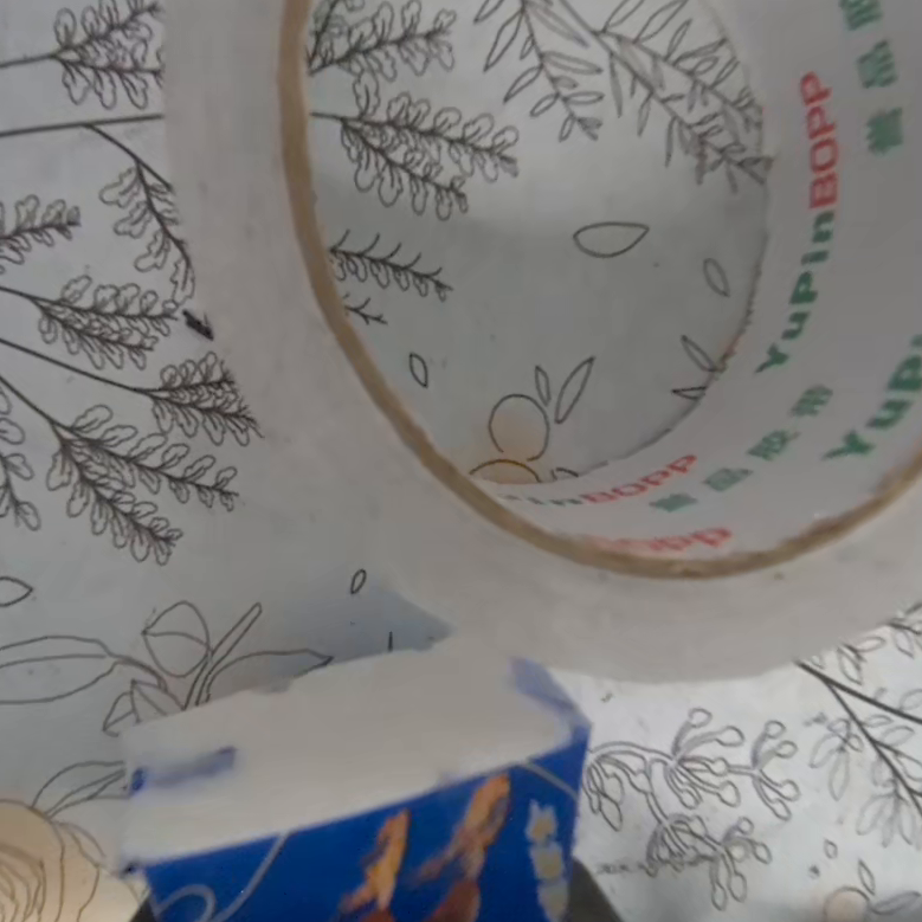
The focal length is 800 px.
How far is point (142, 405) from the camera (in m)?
0.108
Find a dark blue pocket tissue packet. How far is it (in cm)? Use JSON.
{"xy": [354, 837], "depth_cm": 7.0}
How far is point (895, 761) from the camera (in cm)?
13.6
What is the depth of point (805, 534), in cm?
7.9
